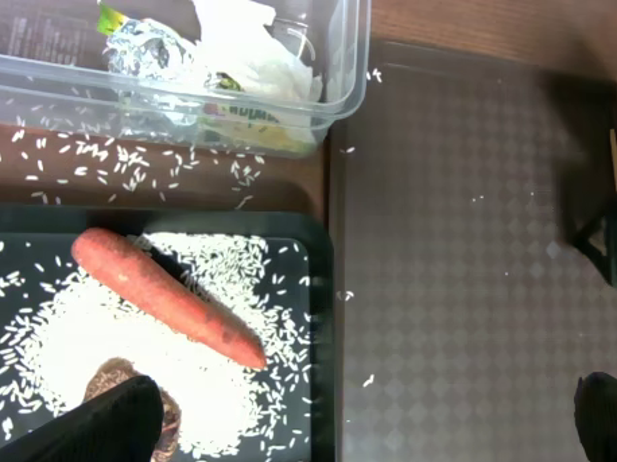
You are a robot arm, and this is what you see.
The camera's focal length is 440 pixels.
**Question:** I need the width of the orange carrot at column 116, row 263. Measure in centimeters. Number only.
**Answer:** 2

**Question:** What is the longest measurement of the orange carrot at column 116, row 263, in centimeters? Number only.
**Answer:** 13

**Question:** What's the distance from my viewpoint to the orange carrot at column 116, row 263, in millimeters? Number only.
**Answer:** 252

